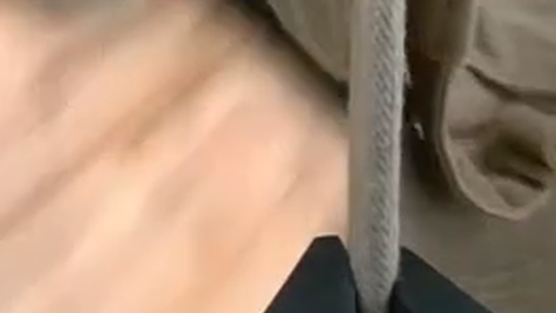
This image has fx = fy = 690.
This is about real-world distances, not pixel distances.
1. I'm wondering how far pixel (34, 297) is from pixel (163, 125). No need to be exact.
21 cm
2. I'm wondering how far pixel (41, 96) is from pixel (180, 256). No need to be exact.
17 cm
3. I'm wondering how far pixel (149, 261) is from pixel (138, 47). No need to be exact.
23 cm
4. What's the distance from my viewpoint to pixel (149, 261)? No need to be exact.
51 cm
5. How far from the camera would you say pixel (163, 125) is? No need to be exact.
61 cm
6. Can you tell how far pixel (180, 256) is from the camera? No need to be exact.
53 cm
